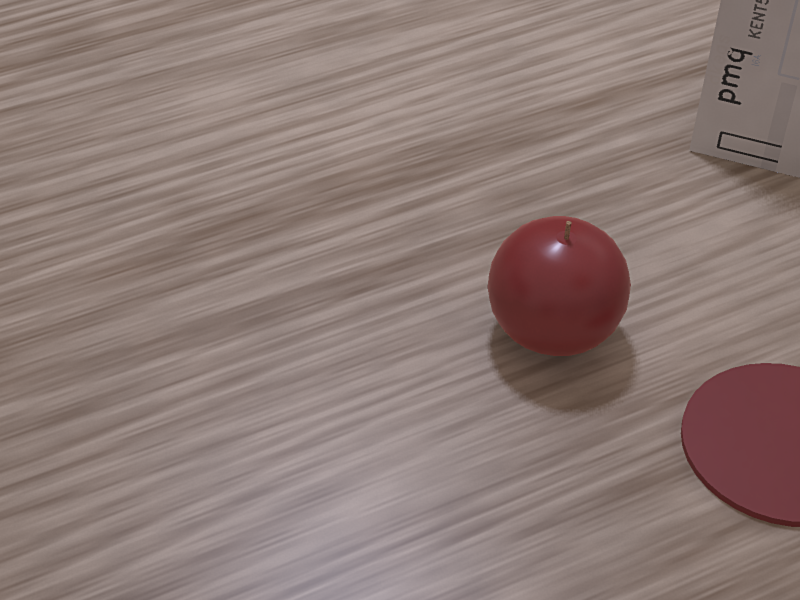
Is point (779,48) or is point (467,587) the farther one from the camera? Farther: point (779,48)
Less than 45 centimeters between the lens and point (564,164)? no
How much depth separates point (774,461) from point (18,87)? 17.9 centimeters behind.
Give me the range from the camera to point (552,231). Around 91.5 centimeters.
